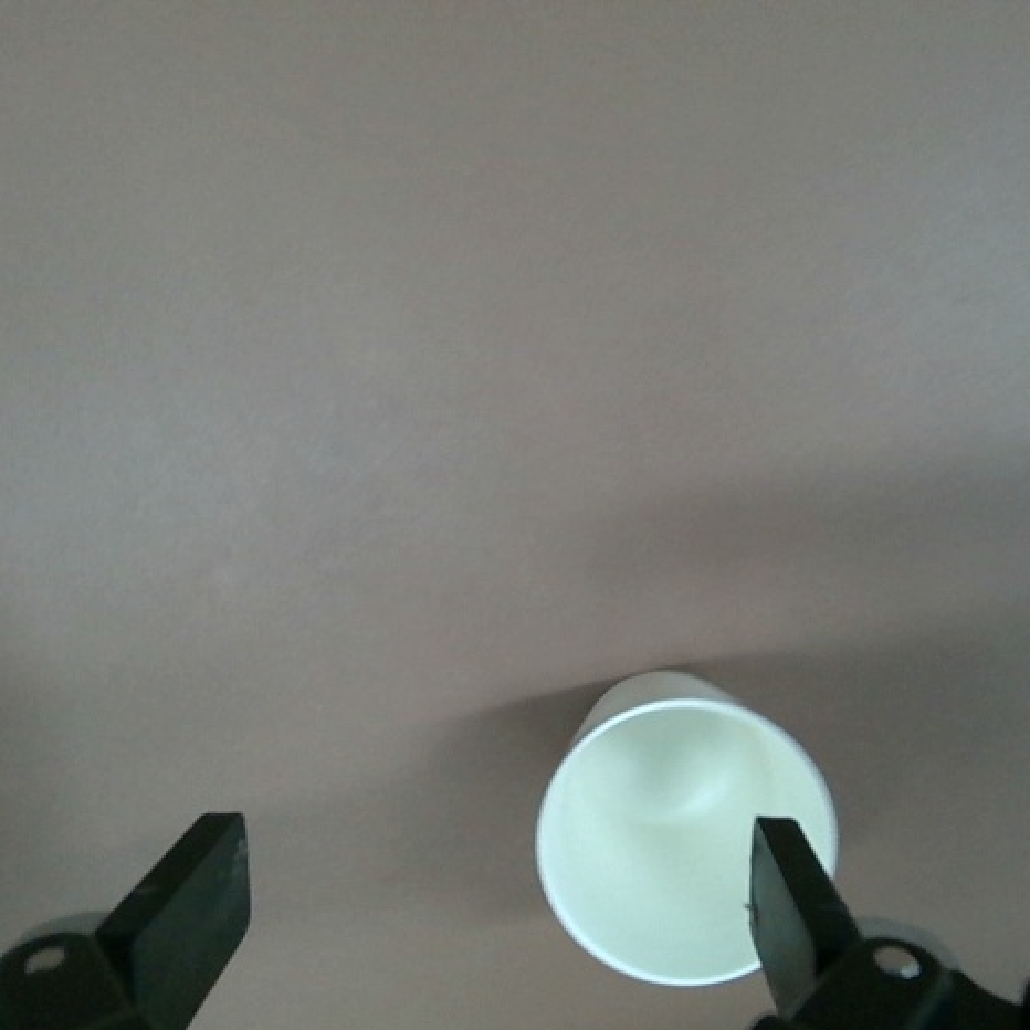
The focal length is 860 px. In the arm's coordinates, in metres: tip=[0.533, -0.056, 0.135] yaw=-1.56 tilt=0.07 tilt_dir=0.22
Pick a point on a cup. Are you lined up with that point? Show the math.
Cup: pixel (666, 774)
Where the gripper would land: (530, 705)
Gap right in the image ~ 0.048 m
Gap up in the image ~ -0.026 m
Image right, in the arm's axes = (cos(yaw), sin(yaw)) = (cos(-1.56), sin(-1.56)) = (0.011, -1.000)
Image up, in the arm's axes = (-sin(yaw), cos(yaw)) = (1.000, 0.011)
Move = gap right * image right + gap up * image up = 0.048 * (0.011, -1.000) + (-0.026) * (1.000, 0.011) = (-0.025, -0.048) m
New position = tip + move = (0.533, -0.056) + (-0.025, -0.048) = (0.508, -0.104) m
Distance to move = sqrt((-0.025)**2 + (-0.048)**2) = 0.054 m
Lined up (within 0.02 m)? 0.054 >= 0.02, so no
